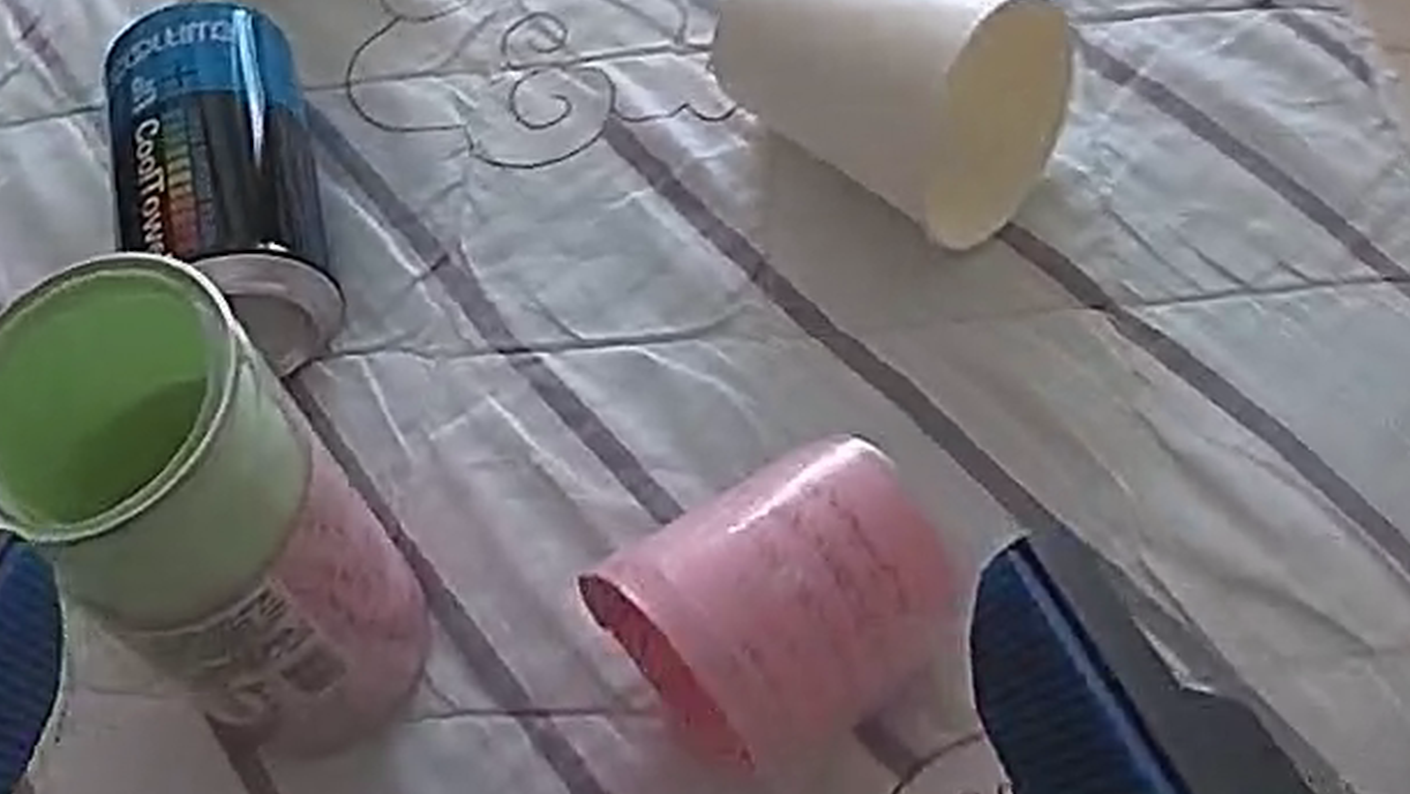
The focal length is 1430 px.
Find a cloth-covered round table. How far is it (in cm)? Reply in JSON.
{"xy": [1108, 453], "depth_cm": 34.2}
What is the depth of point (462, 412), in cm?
40.3
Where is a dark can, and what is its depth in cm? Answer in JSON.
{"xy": [218, 139], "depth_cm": 41.3}
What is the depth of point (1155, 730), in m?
0.082
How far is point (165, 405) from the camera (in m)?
0.306
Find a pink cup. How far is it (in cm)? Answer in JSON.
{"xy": [776, 626], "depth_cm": 28.6}
